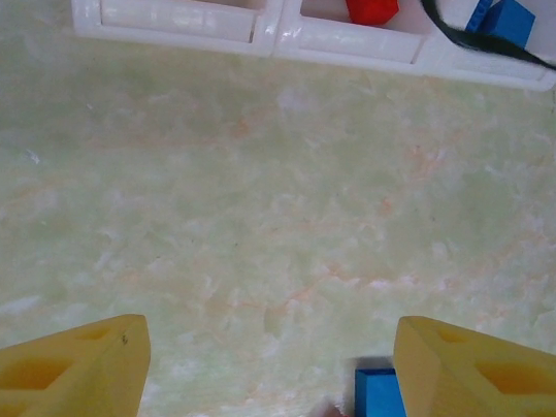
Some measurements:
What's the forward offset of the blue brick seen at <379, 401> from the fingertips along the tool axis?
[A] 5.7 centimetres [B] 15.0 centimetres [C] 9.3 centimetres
[C] 9.3 centimetres
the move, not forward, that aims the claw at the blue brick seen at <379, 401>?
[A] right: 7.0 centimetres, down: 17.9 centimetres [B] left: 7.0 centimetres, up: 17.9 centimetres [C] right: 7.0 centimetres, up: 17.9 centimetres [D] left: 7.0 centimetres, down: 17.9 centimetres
[A] right: 7.0 centimetres, down: 17.9 centimetres
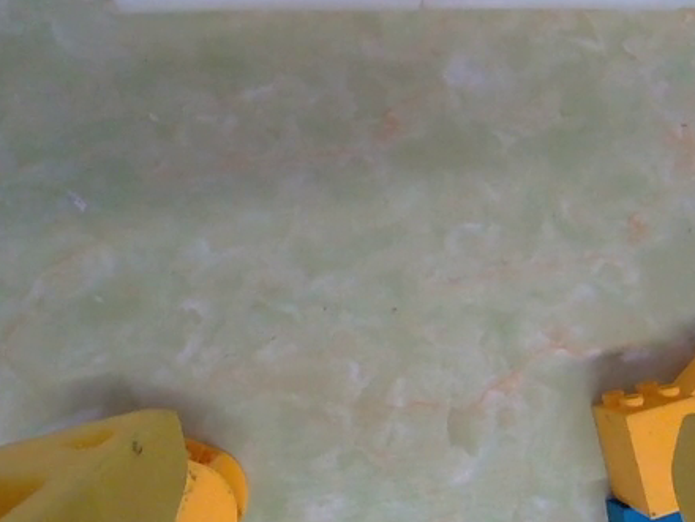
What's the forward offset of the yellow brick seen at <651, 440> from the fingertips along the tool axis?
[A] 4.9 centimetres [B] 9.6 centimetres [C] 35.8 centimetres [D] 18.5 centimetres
[B] 9.6 centimetres
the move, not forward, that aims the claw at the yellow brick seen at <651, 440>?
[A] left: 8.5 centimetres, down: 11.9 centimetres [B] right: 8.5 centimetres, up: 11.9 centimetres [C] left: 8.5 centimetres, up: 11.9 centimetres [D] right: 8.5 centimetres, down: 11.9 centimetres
[D] right: 8.5 centimetres, down: 11.9 centimetres
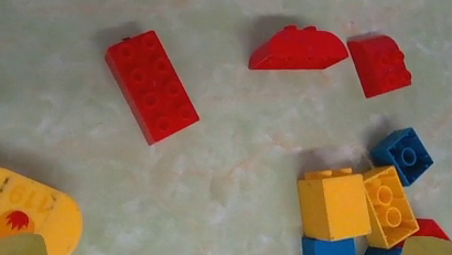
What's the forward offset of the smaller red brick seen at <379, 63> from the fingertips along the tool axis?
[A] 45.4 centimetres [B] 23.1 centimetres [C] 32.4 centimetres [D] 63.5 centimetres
[B] 23.1 centimetres
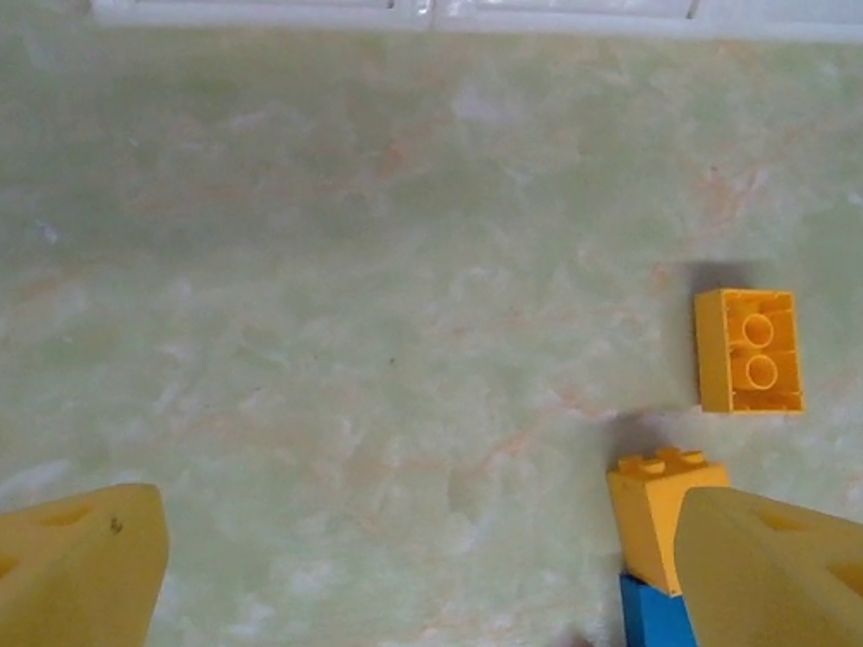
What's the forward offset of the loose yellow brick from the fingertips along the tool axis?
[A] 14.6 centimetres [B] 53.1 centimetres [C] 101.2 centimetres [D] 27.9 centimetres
[A] 14.6 centimetres
